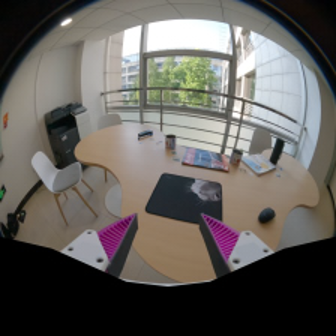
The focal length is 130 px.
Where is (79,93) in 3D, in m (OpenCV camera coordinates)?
(-1.651, -1.363, 1.679)

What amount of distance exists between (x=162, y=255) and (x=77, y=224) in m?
1.29

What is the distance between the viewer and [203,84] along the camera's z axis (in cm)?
168.5

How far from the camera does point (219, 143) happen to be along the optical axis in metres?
2.08

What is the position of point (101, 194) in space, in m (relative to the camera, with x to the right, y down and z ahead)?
(-0.854, 0.340, 1.497)

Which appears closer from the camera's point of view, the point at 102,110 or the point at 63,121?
the point at 63,121

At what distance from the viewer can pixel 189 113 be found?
2.00 meters

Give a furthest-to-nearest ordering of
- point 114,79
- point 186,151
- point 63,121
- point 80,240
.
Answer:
point 114,79 > point 63,121 > point 186,151 > point 80,240

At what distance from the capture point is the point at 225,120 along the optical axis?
1851mm

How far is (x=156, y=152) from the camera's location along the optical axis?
33.33 inches

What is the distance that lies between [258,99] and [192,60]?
1.24 metres

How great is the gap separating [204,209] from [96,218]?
1229mm

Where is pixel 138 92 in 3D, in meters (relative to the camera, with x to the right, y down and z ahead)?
(-0.536, -1.372, 2.066)

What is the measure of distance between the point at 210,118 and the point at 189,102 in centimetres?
42.7

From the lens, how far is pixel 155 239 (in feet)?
1.25

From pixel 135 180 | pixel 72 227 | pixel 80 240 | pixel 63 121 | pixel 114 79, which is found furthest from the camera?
pixel 114 79

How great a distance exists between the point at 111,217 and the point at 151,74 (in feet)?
7.37

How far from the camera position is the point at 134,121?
2.43m

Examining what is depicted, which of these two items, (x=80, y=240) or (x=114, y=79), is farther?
(x=114, y=79)

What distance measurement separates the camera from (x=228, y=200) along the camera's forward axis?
0.52m

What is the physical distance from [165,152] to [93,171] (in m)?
1.56

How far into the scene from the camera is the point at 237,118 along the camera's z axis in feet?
5.73
